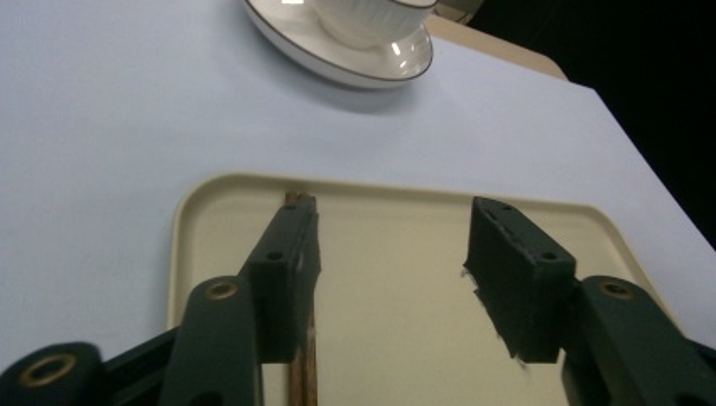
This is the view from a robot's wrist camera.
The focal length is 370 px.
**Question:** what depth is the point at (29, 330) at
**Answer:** The point at (29, 330) has a depth from the camera of 13.6 cm.

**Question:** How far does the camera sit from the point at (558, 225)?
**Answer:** Measured from the camera, the point at (558, 225) is 32.1 cm away.

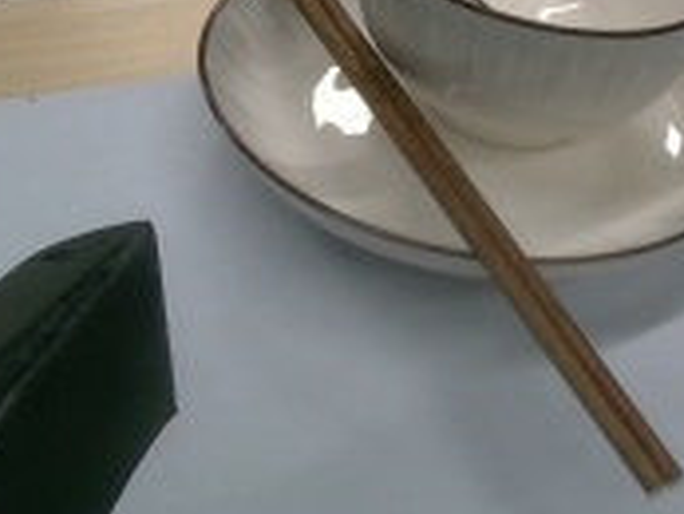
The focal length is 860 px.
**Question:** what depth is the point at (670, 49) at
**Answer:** The point at (670, 49) has a depth from the camera of 22.2 cm.

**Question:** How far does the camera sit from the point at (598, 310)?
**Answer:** Measured from the camera, the point at (598, 310) is 24.0 cm away.

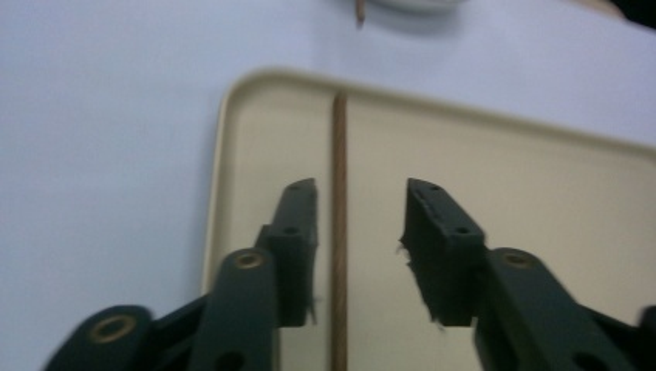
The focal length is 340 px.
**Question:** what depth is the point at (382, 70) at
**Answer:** The point at (382, 70) has a depth from the camera of 23.1 cm.

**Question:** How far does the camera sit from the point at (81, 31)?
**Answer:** Measured from the camera, the point at (81, 31) is 16.5 cm away.

